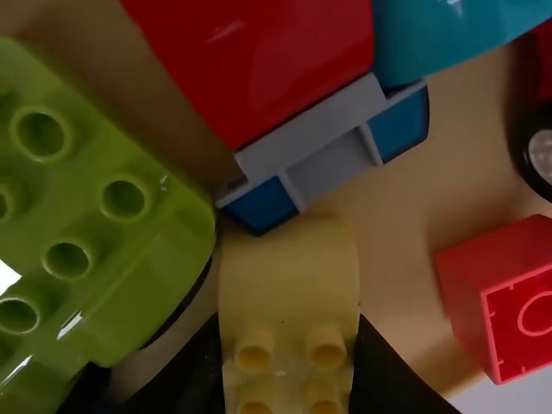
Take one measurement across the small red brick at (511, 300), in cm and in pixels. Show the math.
True size ≈ 3.7 cm
Edge pixels: (486, 232), (537, 369)
Size in pixels = √((537 - 486)² + (369 - 232)²) = 146 px
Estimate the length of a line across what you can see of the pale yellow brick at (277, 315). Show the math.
True size ≈ 3.0 cm
Edge pixels: (219, 315), (359, 315)
Size in pixels = 359 - 219 = 140 px
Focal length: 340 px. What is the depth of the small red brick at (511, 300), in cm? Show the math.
Distance = focal length × true size / size in pixels = 340 × 3.7 / 146 = 8.6 cm
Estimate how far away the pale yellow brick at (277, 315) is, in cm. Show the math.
Distance = focal length × true size / size in pixels = 340 × 3.0 / 140 = 7.3 cm
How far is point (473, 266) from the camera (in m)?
0.09
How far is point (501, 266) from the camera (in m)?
0.08
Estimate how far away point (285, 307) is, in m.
0.07
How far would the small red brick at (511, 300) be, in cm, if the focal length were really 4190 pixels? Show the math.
Distance = focal length × true size / size in pixels = 4190 × 3.7 / 146 = 106.2 cm
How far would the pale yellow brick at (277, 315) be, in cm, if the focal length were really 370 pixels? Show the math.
Distance = focal length × true size / size in pixels = 370 × 3.0 / 140 = 7.9 cm
